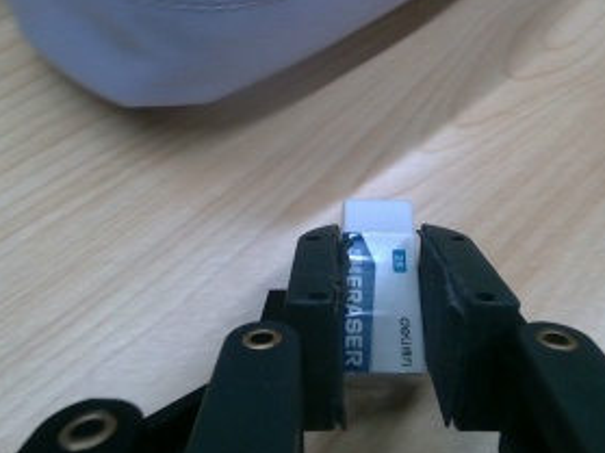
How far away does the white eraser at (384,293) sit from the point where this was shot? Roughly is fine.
roughly 9 cm
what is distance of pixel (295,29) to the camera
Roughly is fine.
roughly 11 cm
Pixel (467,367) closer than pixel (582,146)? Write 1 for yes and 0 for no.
1
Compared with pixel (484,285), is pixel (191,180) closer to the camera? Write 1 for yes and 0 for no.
0
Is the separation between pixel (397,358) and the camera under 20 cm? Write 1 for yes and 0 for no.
1
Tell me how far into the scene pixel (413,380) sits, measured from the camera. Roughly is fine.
roughly 9 cm
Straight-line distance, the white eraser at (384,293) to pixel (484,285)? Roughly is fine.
roughly 2 cm
